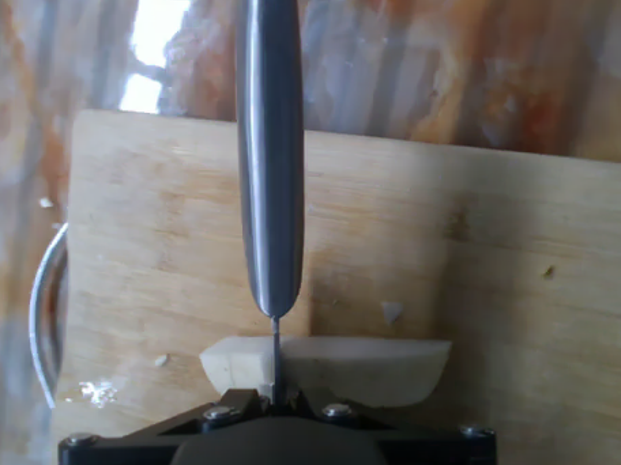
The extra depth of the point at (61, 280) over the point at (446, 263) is 0.09 m.
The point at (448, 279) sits 0.26 m from the camera.
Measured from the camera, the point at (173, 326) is 0.31 m away.
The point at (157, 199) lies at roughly 0.31 m from the camera.
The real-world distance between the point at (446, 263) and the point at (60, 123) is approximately 0.23 m.
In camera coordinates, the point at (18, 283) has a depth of 0.36 m.
